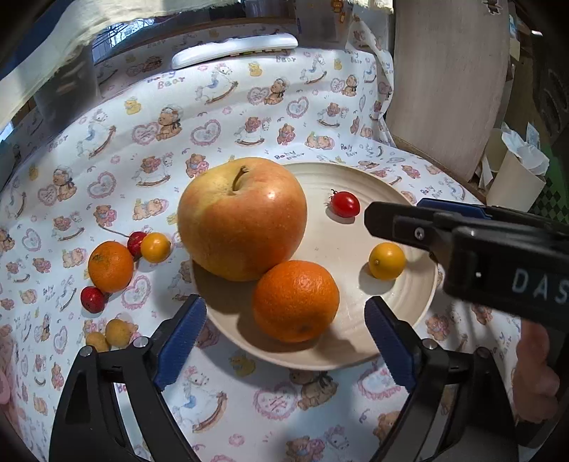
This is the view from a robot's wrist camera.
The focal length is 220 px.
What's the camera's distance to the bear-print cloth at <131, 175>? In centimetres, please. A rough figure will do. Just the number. 19
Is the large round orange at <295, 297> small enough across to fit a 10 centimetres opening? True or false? true
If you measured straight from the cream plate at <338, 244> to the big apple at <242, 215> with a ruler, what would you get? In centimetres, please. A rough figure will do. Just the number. 10
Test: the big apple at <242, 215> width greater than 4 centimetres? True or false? true
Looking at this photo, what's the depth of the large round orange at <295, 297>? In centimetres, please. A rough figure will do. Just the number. 11
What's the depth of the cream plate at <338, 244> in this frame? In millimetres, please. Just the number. 181
